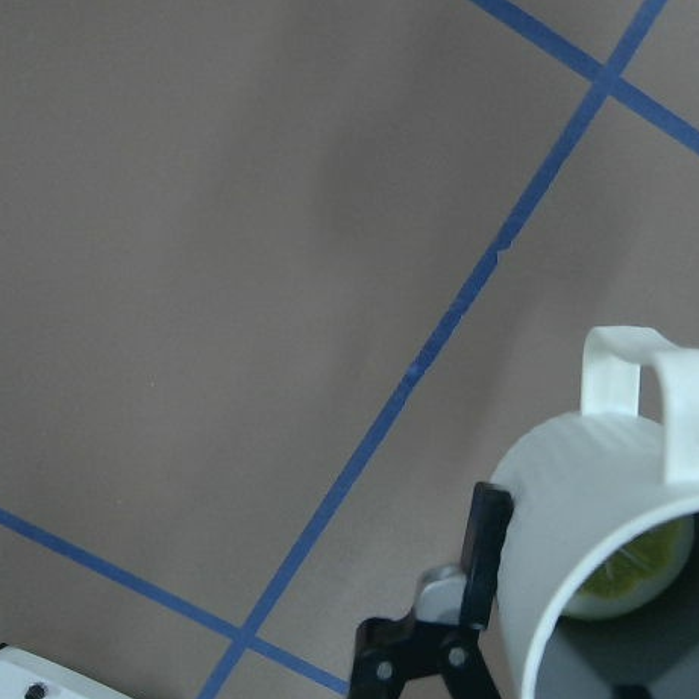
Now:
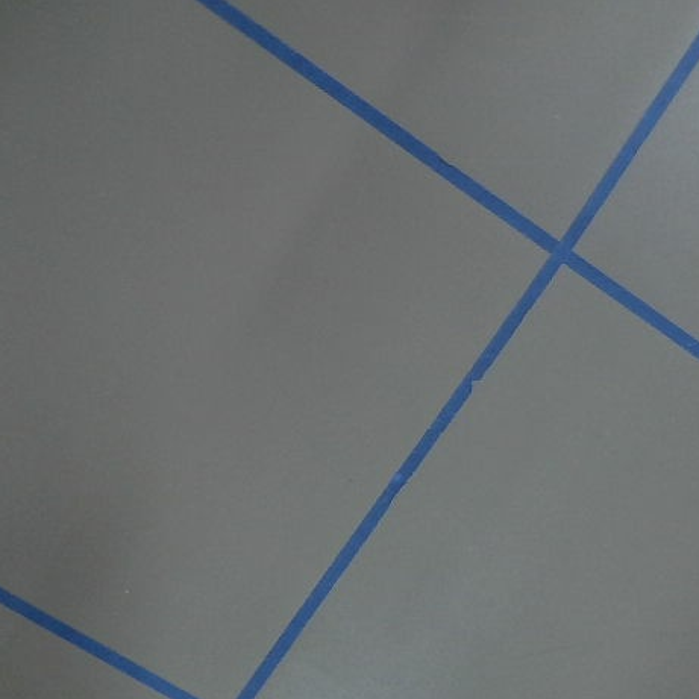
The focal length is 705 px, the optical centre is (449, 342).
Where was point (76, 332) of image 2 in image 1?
[24, 209]
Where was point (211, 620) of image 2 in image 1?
[214, 533]
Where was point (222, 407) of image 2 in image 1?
[201, 292]
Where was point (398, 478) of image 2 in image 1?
[413, 370]
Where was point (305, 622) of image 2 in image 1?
[318, 533]
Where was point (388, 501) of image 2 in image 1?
[404, 396]
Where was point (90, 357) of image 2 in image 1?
[43, 237]
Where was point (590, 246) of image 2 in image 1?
[644, 68]
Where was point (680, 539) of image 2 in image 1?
out of view
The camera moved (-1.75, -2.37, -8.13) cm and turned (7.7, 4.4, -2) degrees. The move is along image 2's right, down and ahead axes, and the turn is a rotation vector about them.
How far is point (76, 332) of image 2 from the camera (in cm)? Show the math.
In image 1: (24, 209)
Lens distortion: small
With the camera's turn undone = (24, 209) rotated by (-7.7, -4.4, 2) degrees = (-41, 285)
Parallax in x = -41 − 76 = -117 px
Pixels from centre = -41 − 449 = -490 px
Depth = (focal length × move right − pixels from centre × move ahead) ÷ parallax = (705 × (-1.75) − (-490) × (-8.13)) ÷ (-117) = (-1233.75 − 3983.7) ÷ (-117) = -5217.45 ÷ (-117) = 44.6 cm
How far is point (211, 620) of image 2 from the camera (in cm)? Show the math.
In image 1: (214, 533)
Lens distortion: small
With the camera's turn undone = (214, 533) rotated by (-7.7, -4.4, 2) degrees = (130, 637)
Parallax in x = 130 − 211 = -81 px
Pixels from centre = 130 − 449 = -319 px
Depth = (focal length × move right − pixels from centre × move ahead) ÷ parallax = (705 × (-1.75) − (-319) × (-8.13)) ÷ (-81) = (-1233.75 − 2593.47) ÷ (-81) = -3827.22 ÷ (-81) = 47.2 cm
